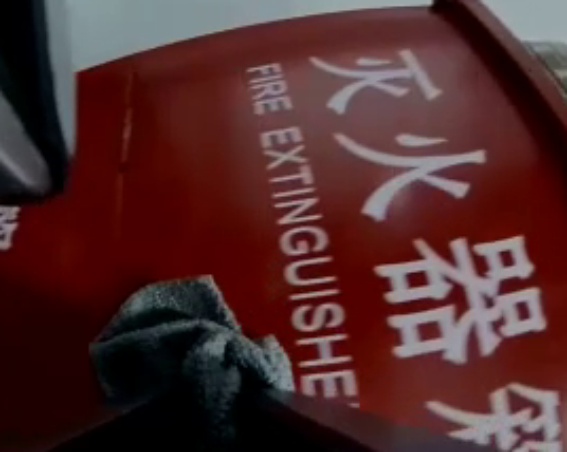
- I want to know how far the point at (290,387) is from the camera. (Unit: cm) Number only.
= 11.7
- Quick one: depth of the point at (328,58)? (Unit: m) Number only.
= 0.180
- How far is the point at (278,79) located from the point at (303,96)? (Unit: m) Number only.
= 0.021
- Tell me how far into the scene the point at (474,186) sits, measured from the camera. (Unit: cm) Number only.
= 14.0
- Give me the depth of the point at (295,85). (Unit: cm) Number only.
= 17.2
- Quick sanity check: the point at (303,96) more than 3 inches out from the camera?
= Yes
